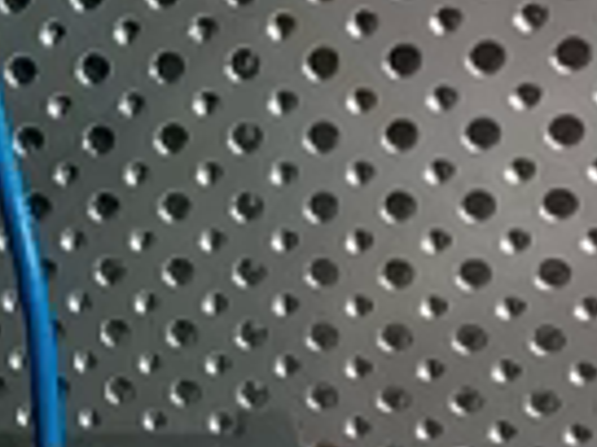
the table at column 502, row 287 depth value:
0.37 m
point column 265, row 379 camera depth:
0.39 m
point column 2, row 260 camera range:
0.37 m
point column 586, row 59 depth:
0.35 m
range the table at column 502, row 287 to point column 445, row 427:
0.05 m
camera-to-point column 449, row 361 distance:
0.38 m
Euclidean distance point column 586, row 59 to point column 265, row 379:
0.12 m
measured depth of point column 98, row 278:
0.38 m
